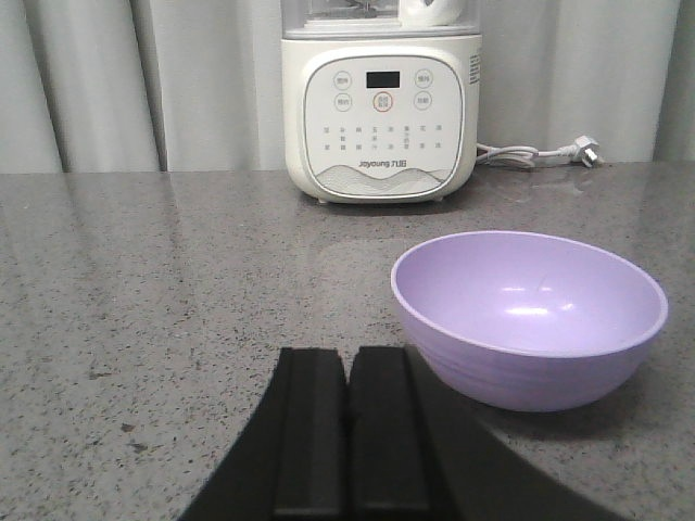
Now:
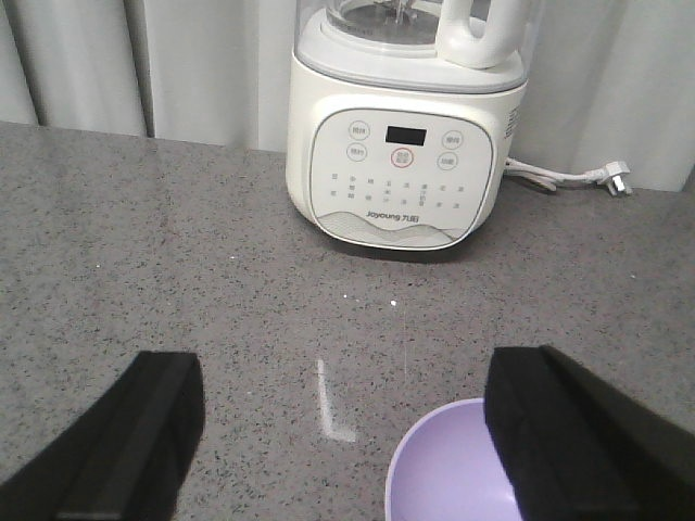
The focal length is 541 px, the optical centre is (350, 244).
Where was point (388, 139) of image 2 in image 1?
[368, 85]
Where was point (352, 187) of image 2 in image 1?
[343, 138]
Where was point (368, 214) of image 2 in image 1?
[360, 164]
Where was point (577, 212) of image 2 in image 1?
[557, 178]
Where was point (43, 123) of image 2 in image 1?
[68, 170]
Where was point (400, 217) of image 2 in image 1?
[389, 163]
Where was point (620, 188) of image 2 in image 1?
[593, 157]
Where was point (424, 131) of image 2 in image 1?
[398, 73]
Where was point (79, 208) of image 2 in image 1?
[100, 210]
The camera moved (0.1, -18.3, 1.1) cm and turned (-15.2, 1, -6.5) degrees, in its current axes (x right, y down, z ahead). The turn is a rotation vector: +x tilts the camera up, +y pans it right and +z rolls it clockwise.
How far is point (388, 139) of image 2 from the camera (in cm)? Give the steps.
In image 1: (368, 85)
Lens distortion: small
Without the rotation = (368, 85) rotated by (15.2, -1, 6.5) degrees = (389, -85)
Parallax in y = -85 - 139 = -224 px
Pixels from centre = -85 - 244 = -329 px
Depth = (focal length * move down - pixels from centre * move ahead) / parallax = (541 * (-18.3) - (-329) * 1.1) / (-224) = (-9900.3 - (-361.9)) / (-224) = -9538.4 / (-224) = 42.6 cm
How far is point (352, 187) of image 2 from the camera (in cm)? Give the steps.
In image 1: (343, 138)
Lens distortion: small
Without the rotation = (343, 138) rotated by (15.2, -1, 6.5) degrees = (354, -24)
Parallax in y = -24 - 187 = -211 px
Pixels from centre = -24 - 244 = -268 px
Depth = (focal length * move down - pixels from centre * move ahead) / parallax = (541 * (-18.3) - (-268) * 1.1) / (-211) = (-9900.3 - (-294.8)) / (-211) = -9605.5 / (-211) = 45.5 cm
